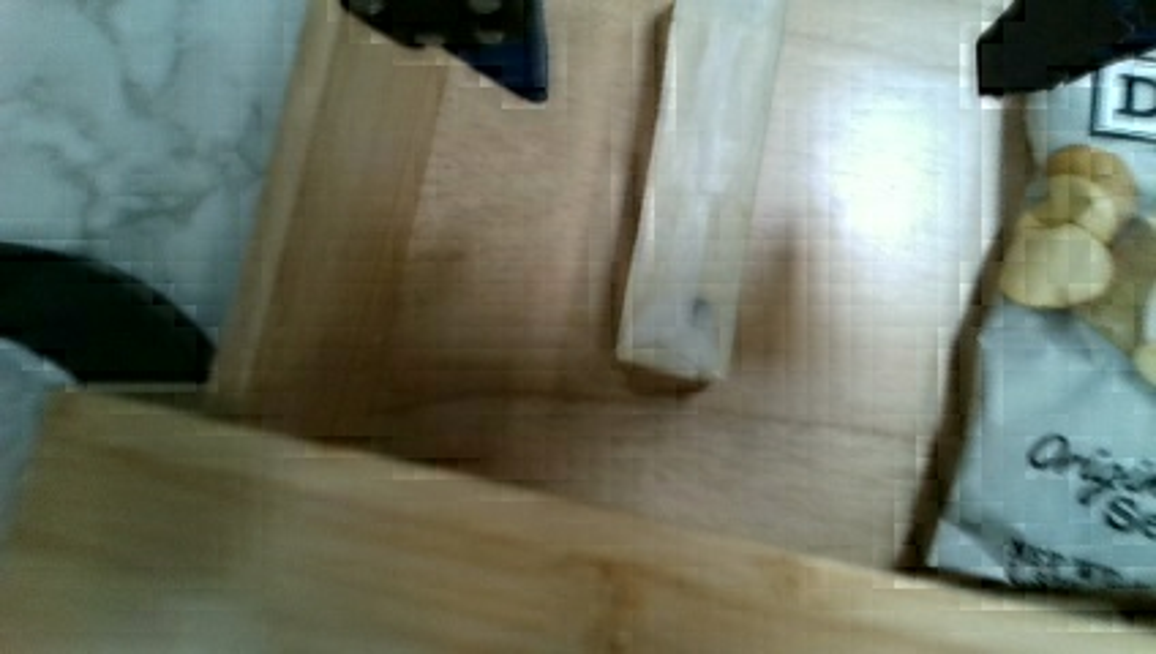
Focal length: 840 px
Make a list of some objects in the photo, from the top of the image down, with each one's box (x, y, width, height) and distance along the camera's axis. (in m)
wooden block: [619, 0, 166, 382]; 0.227 m
wooden tray: [218, 0, 807, 567]; 0.264 m
snack bag: [930, 57, 226, 534]; 0.217 m
black round pan: [0, 243, 213, 141]; 0.281 m
wooden block: [0, 392, 1156, 262]; 0.160 m

